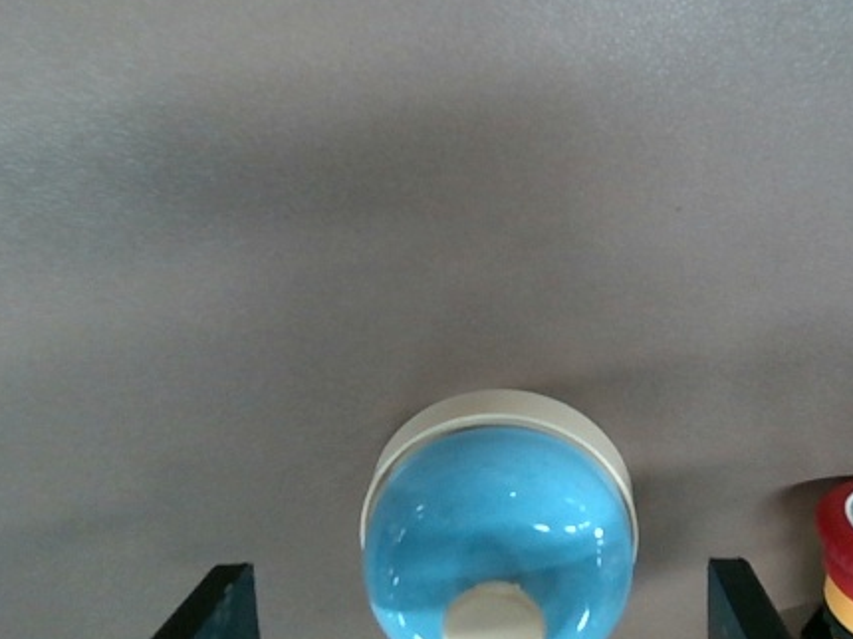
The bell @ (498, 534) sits 0.020 meters from the gripper's fingertips.
